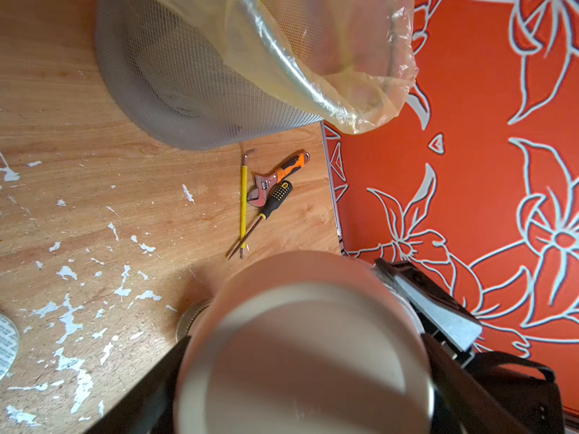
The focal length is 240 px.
Depth-wise, of the wrench at pixel (x=279, y=177) and point (x=466, y=416), the nearer is point (x=466, y=416).
The screwdriver at pixel (x=268, y=210) appears at a camera distance of 478 mm.
Going straight from the screwdriver at pixel (x=268, y=210) to the wrench at pixel (x=279, y=177) covers 76 mm.
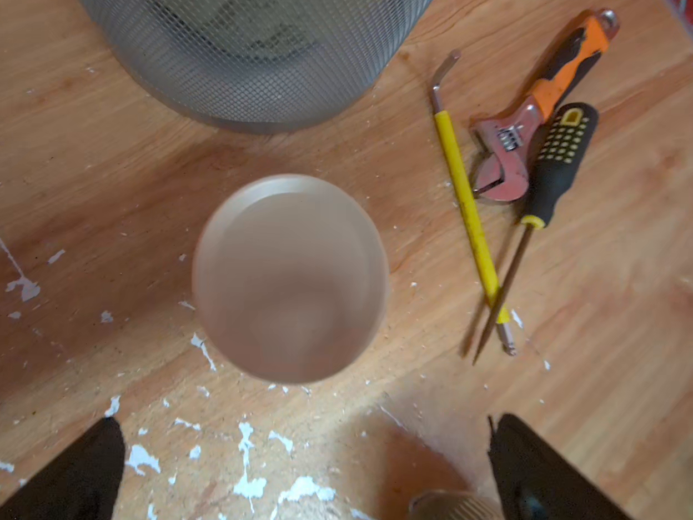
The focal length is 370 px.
Depth-wise, of point (x=408, y=367) and point (x=209, y=428), the nearer is point (x=209, y=428).
Point (x=554, y=12) appears at a camera distance of 321 mm.
Going straight from point (x=272, y=499) to point (x=361, y=480) covers 52 mm.
